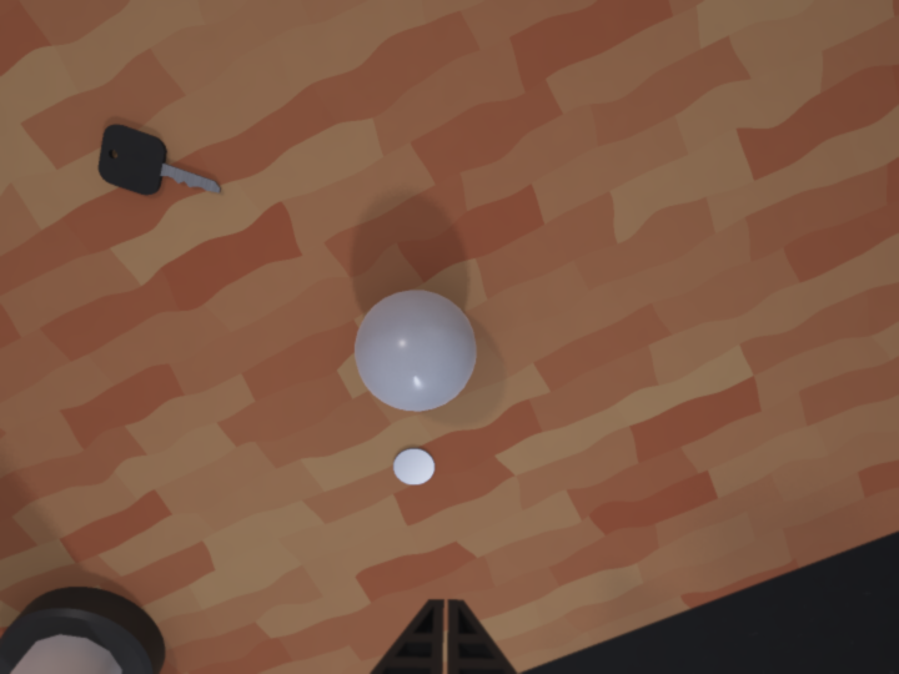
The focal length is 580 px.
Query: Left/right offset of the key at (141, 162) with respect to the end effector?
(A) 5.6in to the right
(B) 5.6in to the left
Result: (B)
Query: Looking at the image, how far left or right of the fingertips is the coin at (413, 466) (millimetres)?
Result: 20mm to the left
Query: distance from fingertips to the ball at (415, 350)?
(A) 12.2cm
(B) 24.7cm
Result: (A)
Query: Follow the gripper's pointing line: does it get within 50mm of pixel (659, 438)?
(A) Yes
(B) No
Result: (B)
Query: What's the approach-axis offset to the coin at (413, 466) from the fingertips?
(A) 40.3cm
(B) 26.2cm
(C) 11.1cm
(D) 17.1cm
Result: (D)
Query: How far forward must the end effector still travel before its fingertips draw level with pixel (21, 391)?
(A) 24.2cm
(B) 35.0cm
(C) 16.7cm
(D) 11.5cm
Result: (C)
